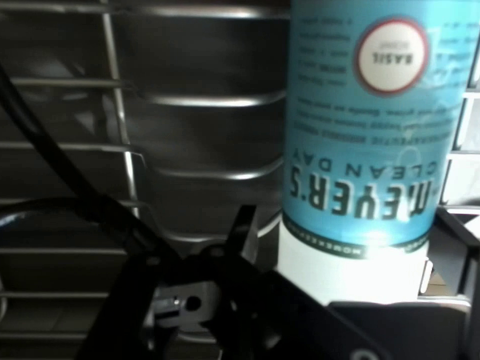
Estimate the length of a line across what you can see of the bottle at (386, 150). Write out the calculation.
Actual size: about 5.8 cm
Endpoints: (284, 145), (448, 154)
Size in the image = sqrt((448 - 284)^2 + (154 - 145)^2) = 164 px
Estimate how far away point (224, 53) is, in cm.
16.8
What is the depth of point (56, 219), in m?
0.199
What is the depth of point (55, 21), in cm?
16.2
